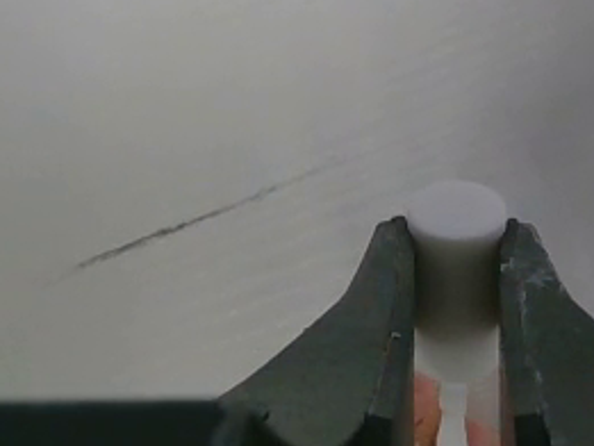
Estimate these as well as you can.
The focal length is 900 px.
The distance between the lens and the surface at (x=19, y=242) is 23 centimetres.
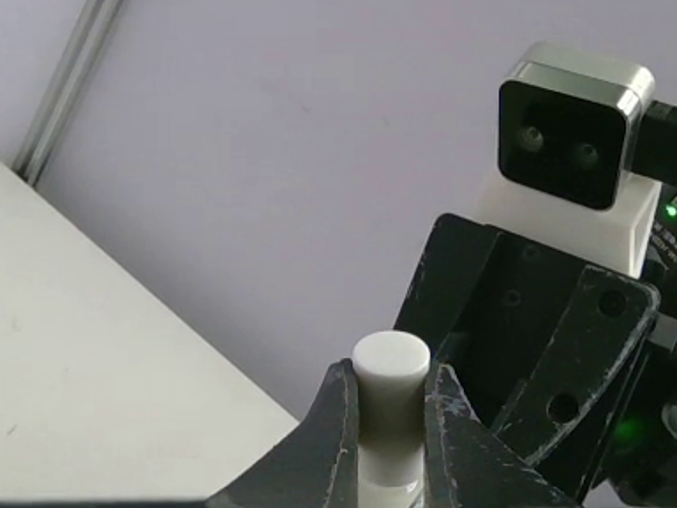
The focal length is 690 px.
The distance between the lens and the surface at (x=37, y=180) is 97 centimetres.
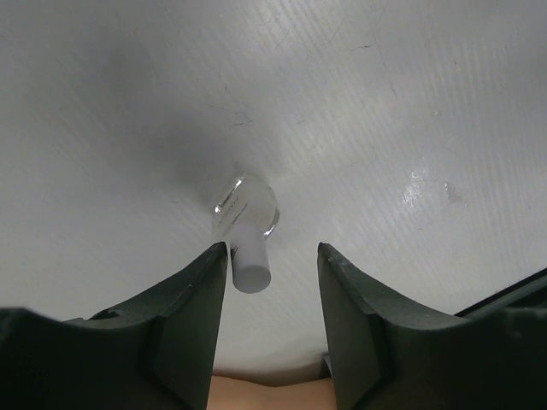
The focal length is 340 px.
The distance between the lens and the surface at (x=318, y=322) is 25 centimetres.
